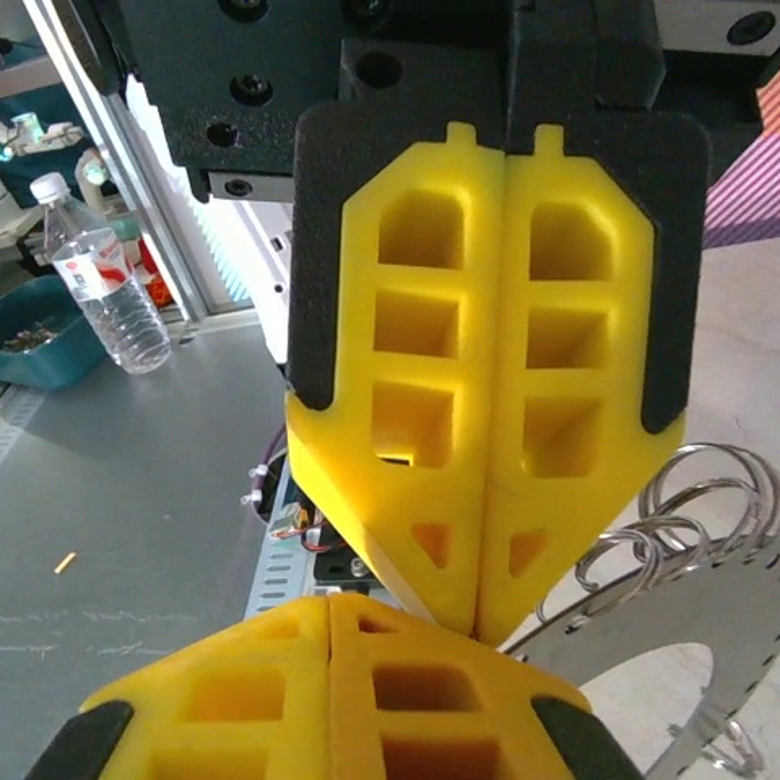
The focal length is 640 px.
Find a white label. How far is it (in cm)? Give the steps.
Location: (93, 275)
Edges: (67, 284), (126, 260)
Apparent span = sqrt((126 - 67)^2 + (284 - 260)^2) = 64 px
Actual span ≈ 6.4 cm
Depth = focal length * actual span / apparent span = 640 * 6.4 / 64 = 64.0 cm
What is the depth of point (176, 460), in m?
0.600
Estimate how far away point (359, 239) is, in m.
0.078
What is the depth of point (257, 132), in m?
0.106
